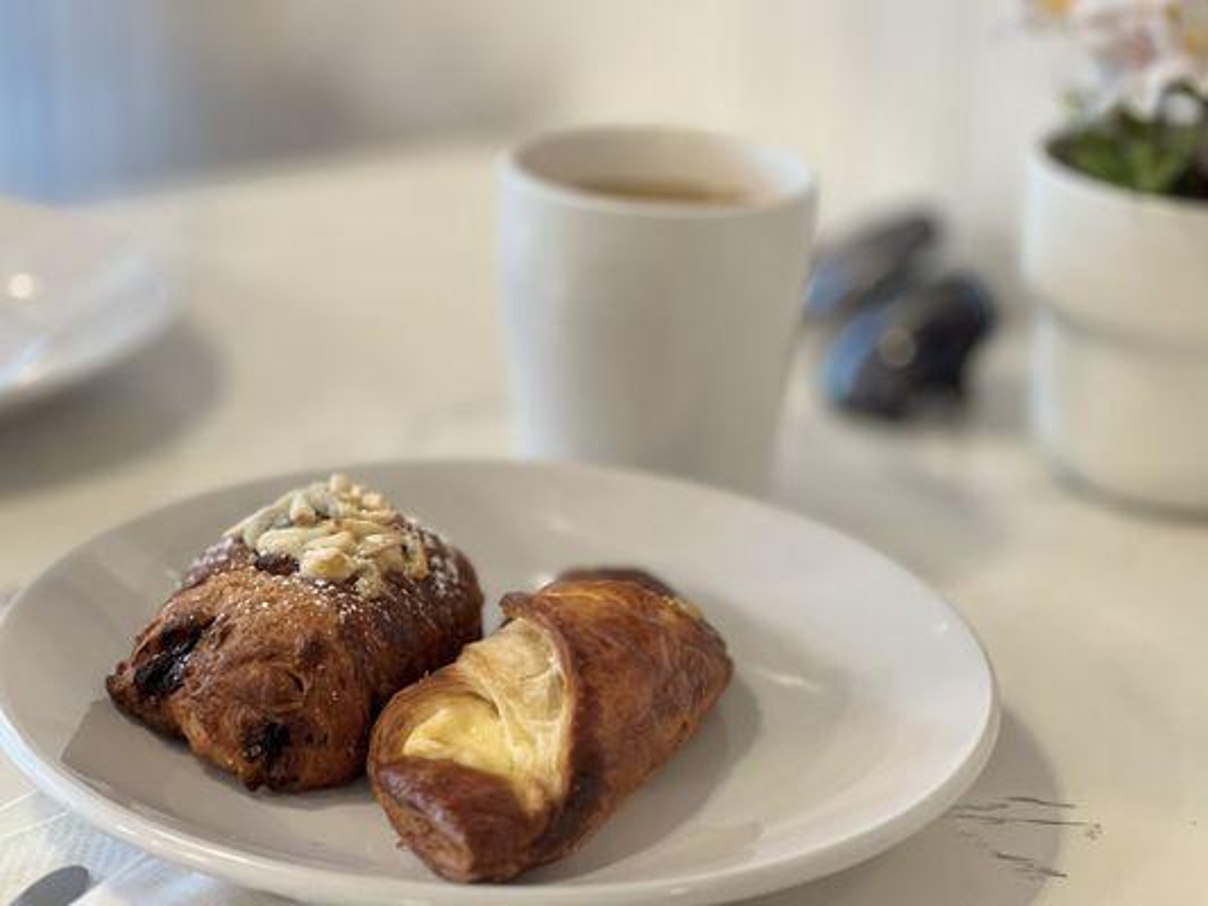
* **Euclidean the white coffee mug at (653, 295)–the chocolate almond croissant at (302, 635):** 18.4 cm
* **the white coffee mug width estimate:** 8.1 cm
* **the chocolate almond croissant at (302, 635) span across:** 7.5 cm
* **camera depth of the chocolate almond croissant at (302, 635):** 56.4 cm
